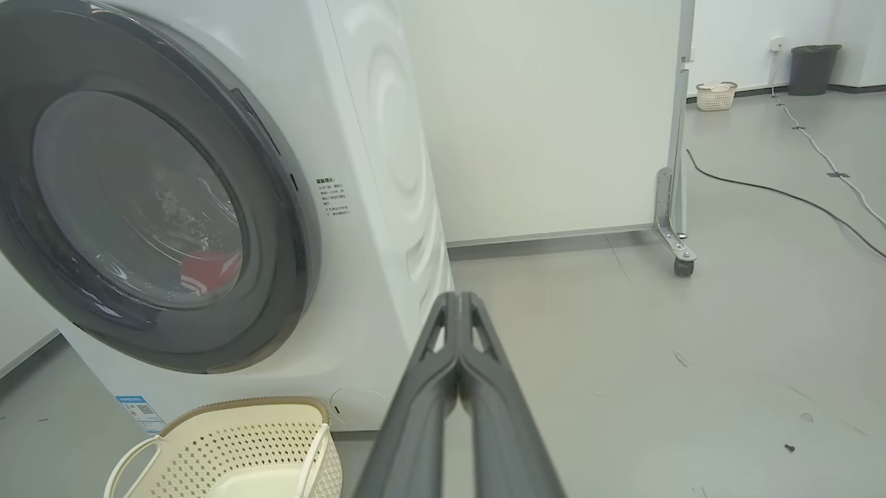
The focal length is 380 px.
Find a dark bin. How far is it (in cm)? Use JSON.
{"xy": [815, 58], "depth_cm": 198.7}
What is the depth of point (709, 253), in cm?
100.8
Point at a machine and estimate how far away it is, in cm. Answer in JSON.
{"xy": [269, 186], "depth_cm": 38.6}
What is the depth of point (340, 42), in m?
0.39
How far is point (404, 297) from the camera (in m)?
0.54
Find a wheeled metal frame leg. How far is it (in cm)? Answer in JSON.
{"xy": [684, 254], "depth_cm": 91.7}
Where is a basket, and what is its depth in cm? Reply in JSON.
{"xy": [238, 483], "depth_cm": 64.6}
